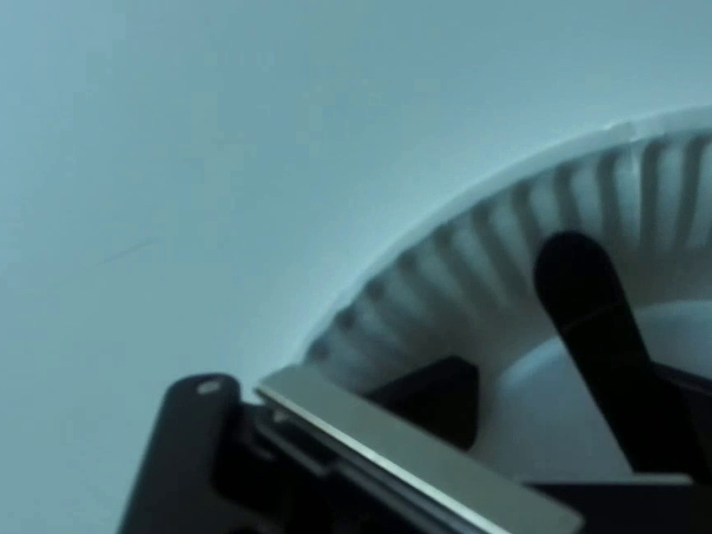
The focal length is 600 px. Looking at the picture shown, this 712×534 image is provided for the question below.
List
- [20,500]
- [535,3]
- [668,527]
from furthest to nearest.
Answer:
1. [20,500]
2. [535,3]
3. [668,527]

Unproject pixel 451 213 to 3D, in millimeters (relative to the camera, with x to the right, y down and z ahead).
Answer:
(21, -12, 130)

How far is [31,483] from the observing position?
15.6 cm

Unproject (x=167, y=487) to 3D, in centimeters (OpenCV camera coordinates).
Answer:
(-2.6, 3.1, 8.7)

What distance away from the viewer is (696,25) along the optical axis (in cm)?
13.0

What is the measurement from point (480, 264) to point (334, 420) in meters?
0.049

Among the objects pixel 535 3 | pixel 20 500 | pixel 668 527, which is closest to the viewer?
pixel 668 527

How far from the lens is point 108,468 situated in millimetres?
154

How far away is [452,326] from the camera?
137 millimetres

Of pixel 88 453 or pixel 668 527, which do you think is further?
pixel 88 453

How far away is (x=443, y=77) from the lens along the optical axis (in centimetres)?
13.9

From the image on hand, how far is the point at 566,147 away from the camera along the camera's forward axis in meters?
0.125

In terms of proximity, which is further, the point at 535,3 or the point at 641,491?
the point at 535,3

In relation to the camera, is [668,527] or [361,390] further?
[361,390]

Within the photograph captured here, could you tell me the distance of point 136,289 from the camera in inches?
5.93

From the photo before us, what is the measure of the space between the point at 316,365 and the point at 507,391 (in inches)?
1.77

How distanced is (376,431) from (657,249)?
74mm

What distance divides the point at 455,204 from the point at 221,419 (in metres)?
0.066

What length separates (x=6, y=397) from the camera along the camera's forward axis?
0.513 feet

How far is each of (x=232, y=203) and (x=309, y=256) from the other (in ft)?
0.073

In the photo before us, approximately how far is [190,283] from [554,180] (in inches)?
3.45

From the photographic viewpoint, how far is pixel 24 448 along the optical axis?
156 millimetres

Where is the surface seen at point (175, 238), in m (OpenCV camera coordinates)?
(-0.043, -0.007, 0.149)
